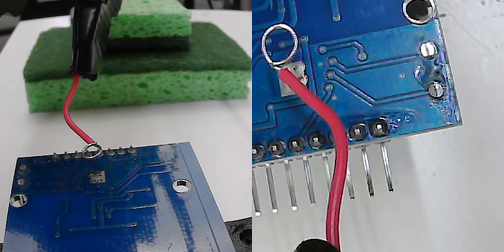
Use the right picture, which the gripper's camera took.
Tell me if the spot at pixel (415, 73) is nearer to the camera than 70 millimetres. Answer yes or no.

No

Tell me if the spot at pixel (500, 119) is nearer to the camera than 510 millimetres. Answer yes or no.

Yes

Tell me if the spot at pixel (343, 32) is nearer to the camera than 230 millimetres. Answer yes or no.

Yes

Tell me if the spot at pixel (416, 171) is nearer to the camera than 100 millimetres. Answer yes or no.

No

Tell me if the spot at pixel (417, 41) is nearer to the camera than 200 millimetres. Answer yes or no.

Yes

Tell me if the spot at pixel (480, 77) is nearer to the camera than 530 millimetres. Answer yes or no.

Yes

